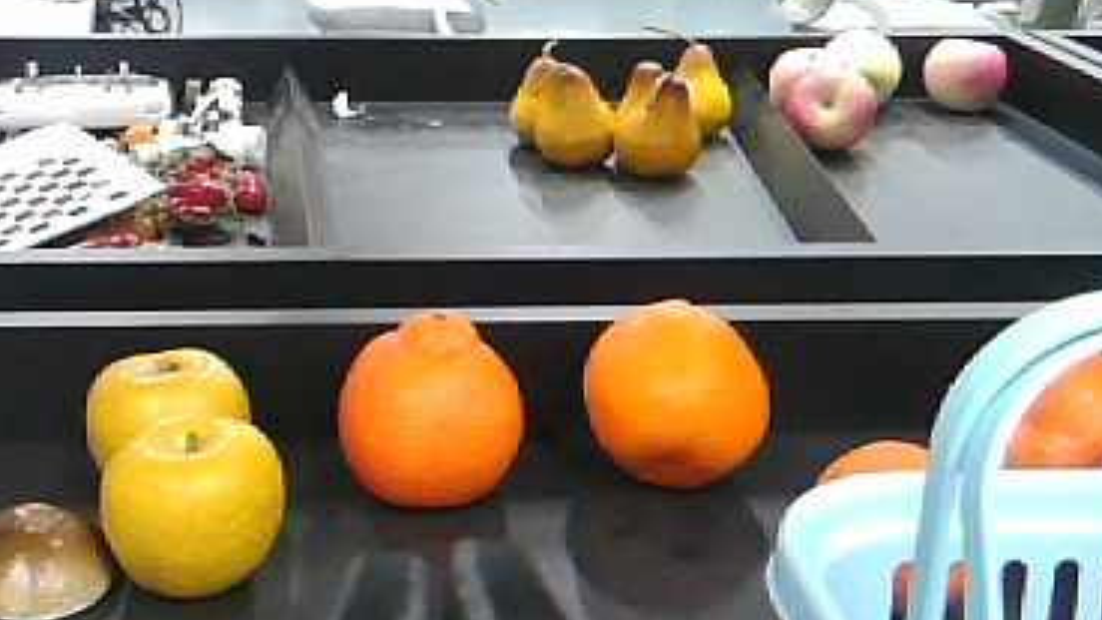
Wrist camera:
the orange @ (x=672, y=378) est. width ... 8.7 cm
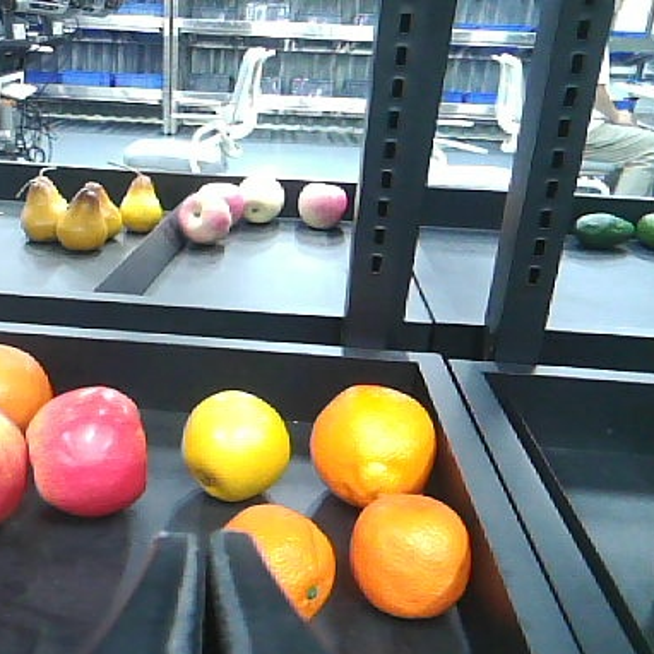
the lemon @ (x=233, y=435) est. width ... 8.2 cm
